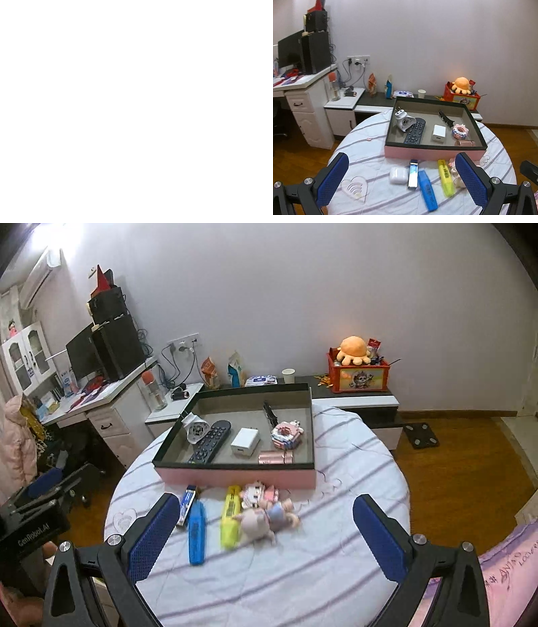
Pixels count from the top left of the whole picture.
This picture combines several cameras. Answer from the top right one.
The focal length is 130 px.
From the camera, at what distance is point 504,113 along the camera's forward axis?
1465 mm

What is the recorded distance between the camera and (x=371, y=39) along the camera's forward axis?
1.059m

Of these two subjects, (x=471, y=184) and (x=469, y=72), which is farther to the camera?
(x=469, y=72)

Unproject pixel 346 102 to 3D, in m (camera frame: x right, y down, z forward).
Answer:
(-0.517, -0.053, 1.055)

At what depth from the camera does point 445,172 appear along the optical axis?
27.3cm

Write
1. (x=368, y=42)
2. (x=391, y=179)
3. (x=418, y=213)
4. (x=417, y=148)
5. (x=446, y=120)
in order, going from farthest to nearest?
(x=368, y=42), (x=446, y=120), (x=417, y=148), (x=391, y=179), (x=418, y=213)

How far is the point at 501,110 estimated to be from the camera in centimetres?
142.9

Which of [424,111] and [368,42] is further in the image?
[368,42]

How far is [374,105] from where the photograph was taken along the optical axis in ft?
3.641

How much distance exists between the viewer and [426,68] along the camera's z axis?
1208 millimetres

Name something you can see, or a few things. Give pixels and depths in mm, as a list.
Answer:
- white earbud case (398, 175): 259 mm
- slim blue-and-silver stick (412, 173): 270 mm

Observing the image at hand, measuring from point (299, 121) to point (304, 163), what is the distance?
441 millimetres

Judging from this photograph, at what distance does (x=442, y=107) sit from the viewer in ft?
1.612

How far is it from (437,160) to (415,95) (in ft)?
3.407

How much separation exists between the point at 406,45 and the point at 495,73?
3.396ft

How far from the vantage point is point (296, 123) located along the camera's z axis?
4.460ft

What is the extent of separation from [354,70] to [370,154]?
1.114 meters

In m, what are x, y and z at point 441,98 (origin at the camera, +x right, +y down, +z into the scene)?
(0.367, -0.096, 1.293)
